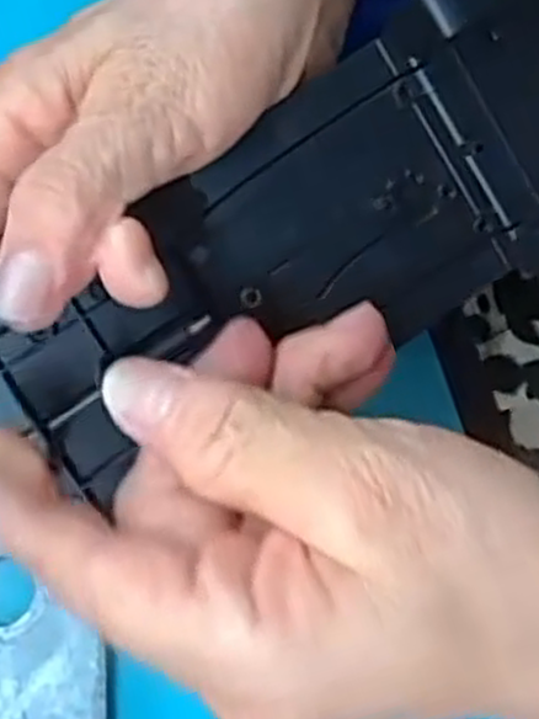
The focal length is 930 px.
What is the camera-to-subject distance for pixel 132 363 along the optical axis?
0.195 metres

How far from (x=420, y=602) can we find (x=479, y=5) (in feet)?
0.426

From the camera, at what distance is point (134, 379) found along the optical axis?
19.3 centimetres

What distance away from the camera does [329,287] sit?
0.233 meters

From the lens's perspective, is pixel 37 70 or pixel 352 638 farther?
pixel 37 70

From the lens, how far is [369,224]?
230 mm

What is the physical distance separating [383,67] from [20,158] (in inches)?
3.56

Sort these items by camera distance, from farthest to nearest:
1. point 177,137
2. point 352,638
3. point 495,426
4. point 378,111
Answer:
point 495,426, point 378,111, point 177,137, point 352,638

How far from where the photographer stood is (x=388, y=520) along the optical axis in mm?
176

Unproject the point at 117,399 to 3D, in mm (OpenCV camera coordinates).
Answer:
(-31, 7, 191)

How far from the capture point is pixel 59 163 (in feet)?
0.614

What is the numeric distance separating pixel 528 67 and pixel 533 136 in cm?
1.7

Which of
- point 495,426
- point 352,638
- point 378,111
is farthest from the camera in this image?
point 495,426

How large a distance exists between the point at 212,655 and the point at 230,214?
9.8 centimetres

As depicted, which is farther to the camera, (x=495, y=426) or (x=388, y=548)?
(x=495, y=426)

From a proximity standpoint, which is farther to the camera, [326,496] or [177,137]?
[177,137]

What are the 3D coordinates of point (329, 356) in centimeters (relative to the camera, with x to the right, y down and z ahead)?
(1.3, -0.1, 21.5)

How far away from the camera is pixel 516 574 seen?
178 mm

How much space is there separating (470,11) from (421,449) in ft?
0.329

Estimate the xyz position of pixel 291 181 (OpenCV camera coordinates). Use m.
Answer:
(0.005, -0.043, 0.224)

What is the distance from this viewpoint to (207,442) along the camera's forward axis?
184mm

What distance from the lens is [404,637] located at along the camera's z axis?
0.571 ft

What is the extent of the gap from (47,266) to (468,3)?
0.369 feet
